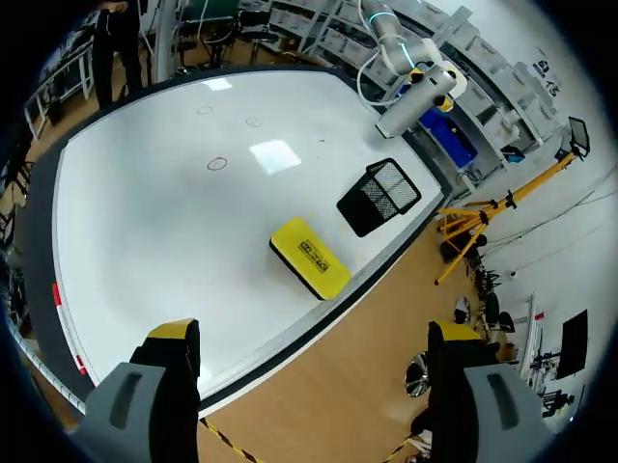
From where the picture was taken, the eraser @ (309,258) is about 0.251m away.
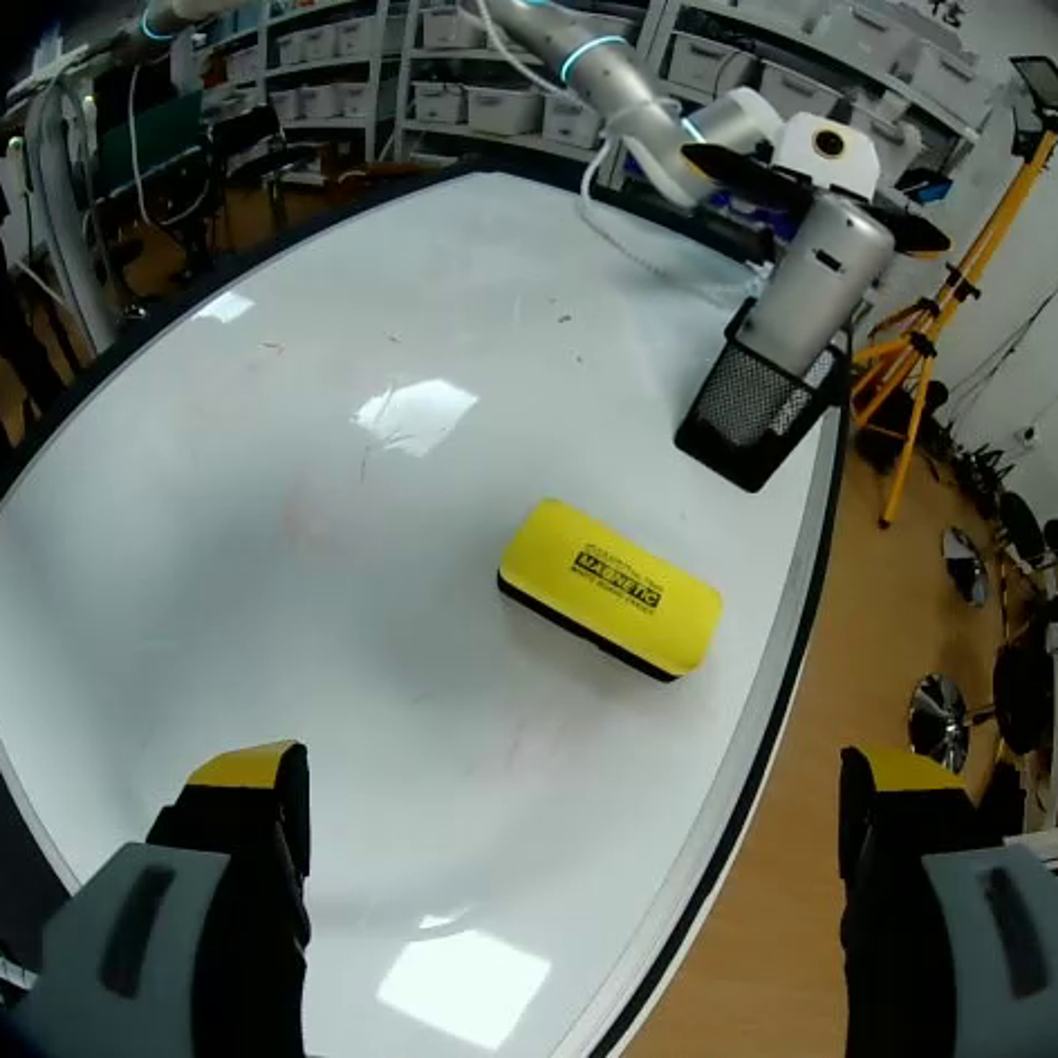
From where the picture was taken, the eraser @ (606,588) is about 0.225m away.
